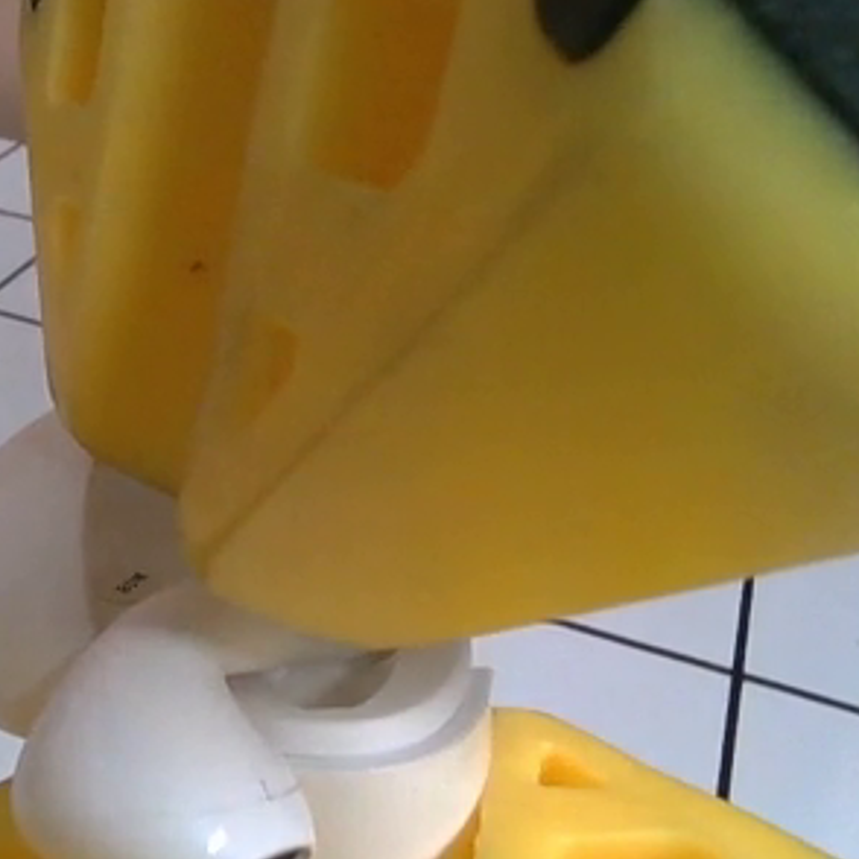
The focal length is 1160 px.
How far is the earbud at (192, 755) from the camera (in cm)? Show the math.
Actual span ≈ 1.5 cm
Edges: (51, 696), (307, 804)
Span in pixels = √((307 − 51)² + (804 − 696)²) = 278 px
Depth = focal length × actual span ÷ span in pixels = 1160 × 1.5 ÷ 278 = 6.3 cm
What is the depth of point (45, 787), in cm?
6.0
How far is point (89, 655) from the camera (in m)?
0.066
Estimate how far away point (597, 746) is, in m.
0.082
